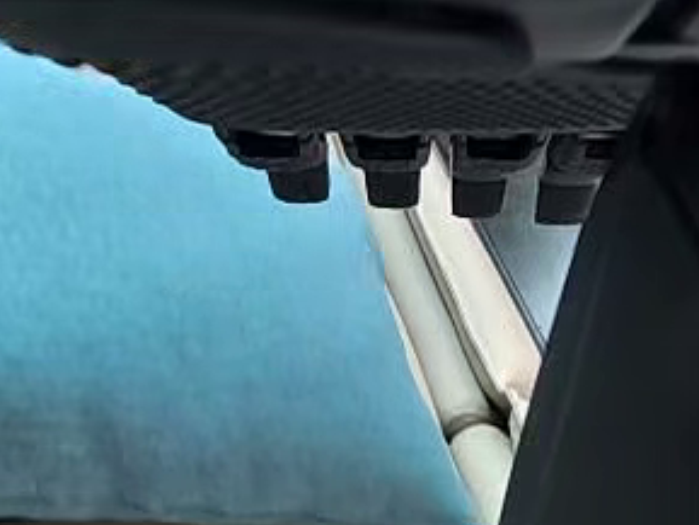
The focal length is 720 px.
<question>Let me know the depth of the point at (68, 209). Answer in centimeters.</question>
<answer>40.2 cm.</answer>
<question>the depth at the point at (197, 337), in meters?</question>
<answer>0.389 m.</answer>
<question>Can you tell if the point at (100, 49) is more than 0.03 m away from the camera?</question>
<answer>Yes.</answer>
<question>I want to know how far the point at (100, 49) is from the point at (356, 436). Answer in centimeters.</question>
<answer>35.4 cm.</answer>
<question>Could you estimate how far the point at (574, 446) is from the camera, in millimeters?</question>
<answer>67 mm.</answer>
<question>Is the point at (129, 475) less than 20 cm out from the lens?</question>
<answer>No.</answer>
